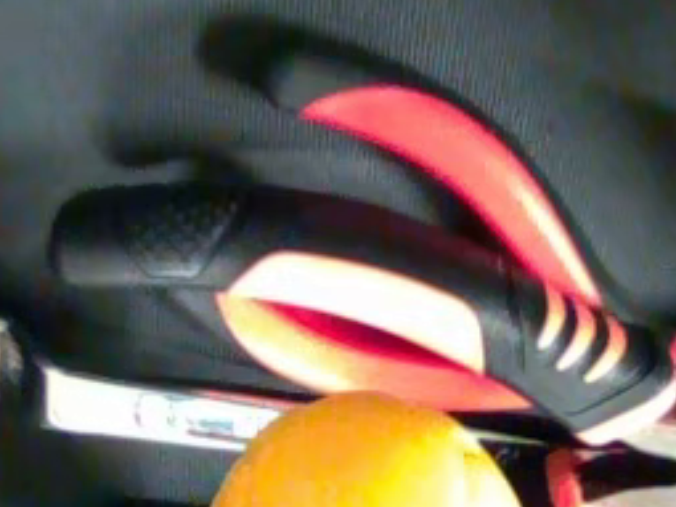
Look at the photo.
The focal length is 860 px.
Depth to the spot at pixel (x=9, y=184), please. [inches] Use a full sentence.
Answer:
The camera depth at the spot at pixel (x=9, y=184) is 5.4 inches.
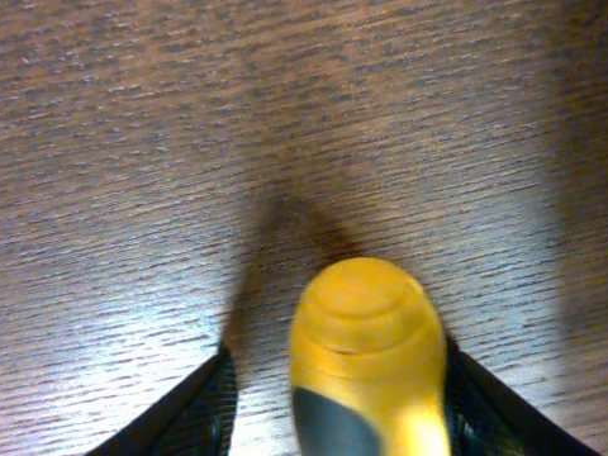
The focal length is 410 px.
Depth to the spot at pixel (x=42, y=177), please. [inches] Use a full sentence.
Answer:
The camera depth at the spot at pixel (x=42, y=177) is 3.3 inches.
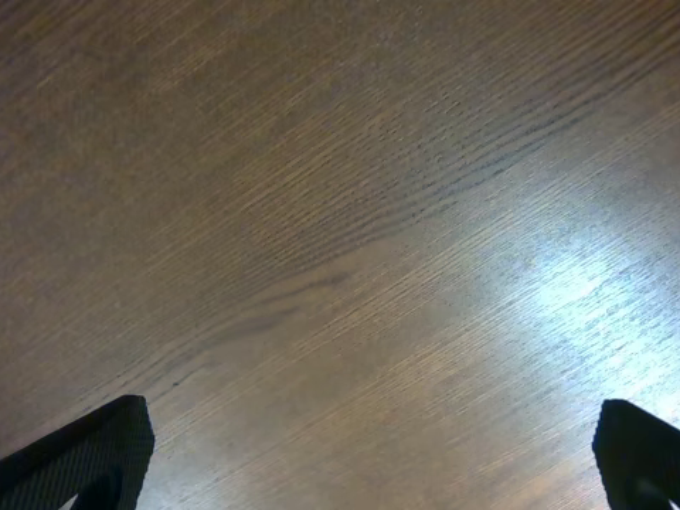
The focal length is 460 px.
Depth to the spot at pixel (x=669, y=68), please. [inches] Use a full sentence.
Answer:
The camera depth at the spot at pixel (x=669, y=68) is 9.4 inches.
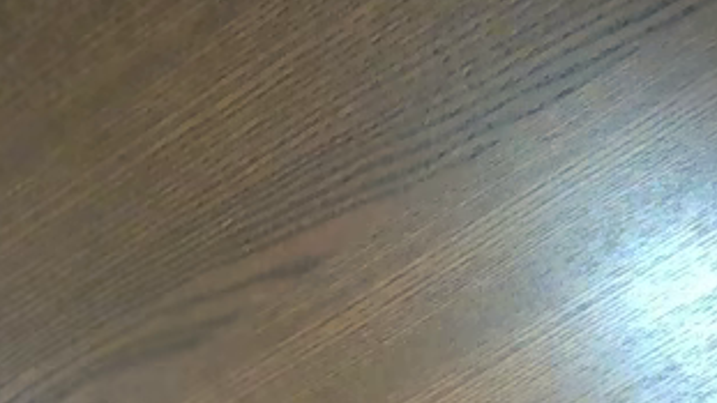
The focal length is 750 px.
Depth to the spot at pixel (x=406, y=49), please. [inches] Use a full sentence.
Answer:
The camera depth at the spot at pixel (x=406, y=49) is 9.9 inches.
